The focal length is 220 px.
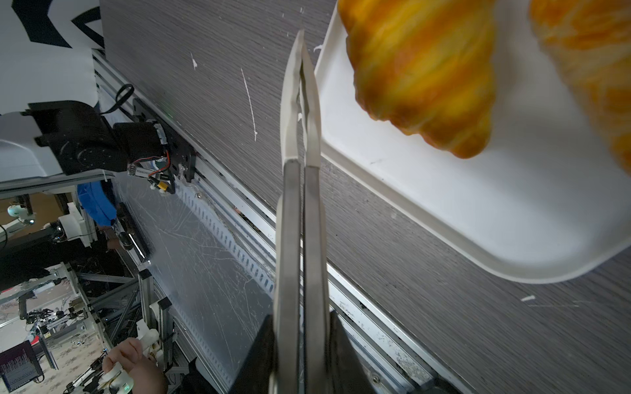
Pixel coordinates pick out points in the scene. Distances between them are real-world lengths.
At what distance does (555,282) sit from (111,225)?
1.050 m

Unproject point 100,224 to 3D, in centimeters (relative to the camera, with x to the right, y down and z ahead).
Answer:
(-71.2, 8.1, 78.2)

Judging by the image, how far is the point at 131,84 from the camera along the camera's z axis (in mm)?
430

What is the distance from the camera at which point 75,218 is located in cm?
100.0

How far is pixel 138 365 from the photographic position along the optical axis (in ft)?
2.255

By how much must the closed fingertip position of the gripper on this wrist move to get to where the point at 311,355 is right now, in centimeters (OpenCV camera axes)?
(0.4, -0.3, -2.3)

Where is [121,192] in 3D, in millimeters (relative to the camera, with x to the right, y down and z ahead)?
(-510, -20, 629)

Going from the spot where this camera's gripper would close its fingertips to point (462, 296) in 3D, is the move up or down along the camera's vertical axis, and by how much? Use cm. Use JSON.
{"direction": "down", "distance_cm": 2.6}

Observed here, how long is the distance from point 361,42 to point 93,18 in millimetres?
667

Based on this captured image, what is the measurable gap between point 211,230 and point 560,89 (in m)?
0.418

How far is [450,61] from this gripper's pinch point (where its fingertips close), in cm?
13.5

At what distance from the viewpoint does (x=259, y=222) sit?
1.023ft

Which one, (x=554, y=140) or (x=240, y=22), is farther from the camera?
(x=240, y=22)

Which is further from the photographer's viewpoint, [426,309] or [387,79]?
[426,309]

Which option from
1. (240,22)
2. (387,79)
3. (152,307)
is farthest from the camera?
(152,307)

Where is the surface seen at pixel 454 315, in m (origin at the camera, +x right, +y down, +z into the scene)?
(0.133, 0.094, 0.191)

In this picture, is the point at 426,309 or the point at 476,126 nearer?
the point at 476,126

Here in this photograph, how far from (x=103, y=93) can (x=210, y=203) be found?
428 millimetres

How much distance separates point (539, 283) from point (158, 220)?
0.622m

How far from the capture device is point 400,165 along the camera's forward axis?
18.3cm

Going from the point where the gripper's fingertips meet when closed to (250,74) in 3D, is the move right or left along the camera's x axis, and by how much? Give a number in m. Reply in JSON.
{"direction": "left", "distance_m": 0.057}

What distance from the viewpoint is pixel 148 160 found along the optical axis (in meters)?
0.379

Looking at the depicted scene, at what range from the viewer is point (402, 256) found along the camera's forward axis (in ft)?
0.671

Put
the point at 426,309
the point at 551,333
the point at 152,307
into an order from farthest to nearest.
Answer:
the point at 152,307
the point at 426,309
the point at 551,333

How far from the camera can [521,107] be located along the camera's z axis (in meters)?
0.135

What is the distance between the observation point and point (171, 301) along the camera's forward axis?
625 millimetres

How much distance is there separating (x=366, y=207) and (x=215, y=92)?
0.242 metres
